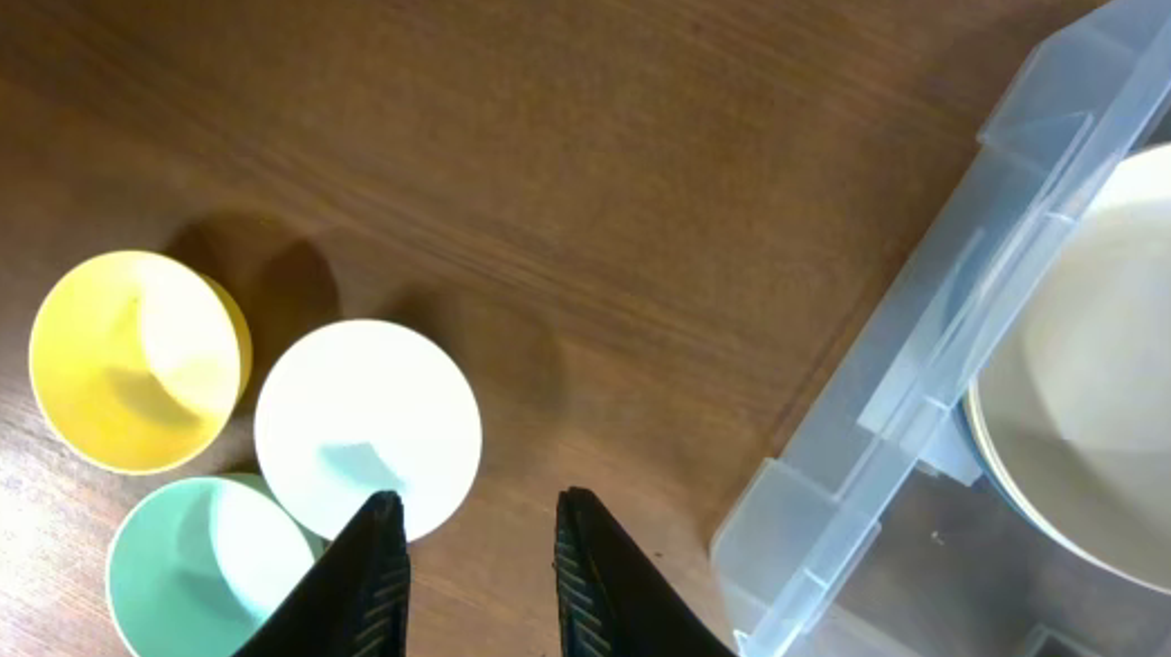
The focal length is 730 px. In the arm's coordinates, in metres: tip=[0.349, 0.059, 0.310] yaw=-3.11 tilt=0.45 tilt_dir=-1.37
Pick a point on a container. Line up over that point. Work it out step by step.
Container: pixel (923, 602)
Going straight down, the gripper lands at: (534, 323)
Gap right in the image ≈ 0.217 m
Gap up in the image ≈ -0.153 m
Image right, in the arm's axes = (cos(yaw), sin(yaw)) = (cos(-3.11), sin(-3.11)) = (-1.000, -0.032)
Image up, in the arm's axes = (-sin(yaw), cos(yaw)) = (0.032, -1.000)
Move = gap right × image right + gap up × image up = 0.217 × (-1.000, -0.032) + (-0.153) × (0.032, -1.000) = (-0.222, 0.146) m
Goal = tip + move = (0.349, 0.059) + (-0.222, 0.146) = (0.127, 0.205) m
Length of the move = √((-0.222)² + 0.146²) = 0.266 m
Lined up already (within 0.02 m)? 0.266 ≥ 0.02, so no
